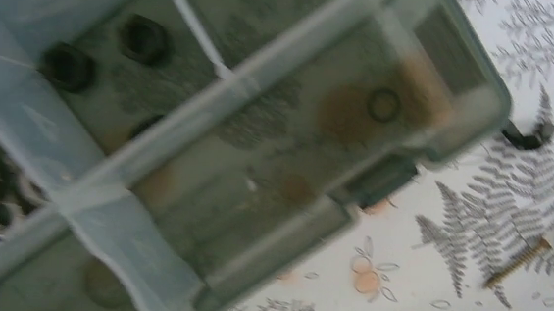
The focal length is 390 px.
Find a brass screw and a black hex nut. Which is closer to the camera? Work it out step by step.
Brass screw: pixel (541, 246), depth ≈ 19.4 cm
Black hex nut: pixel (67, 67), depth ≈ 16.4 cm
Comparison: 16.4 < 19.4
Closer to the camera: black hex nut
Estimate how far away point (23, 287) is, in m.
0.186
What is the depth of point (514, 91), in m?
0.185
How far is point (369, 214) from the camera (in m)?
0.191
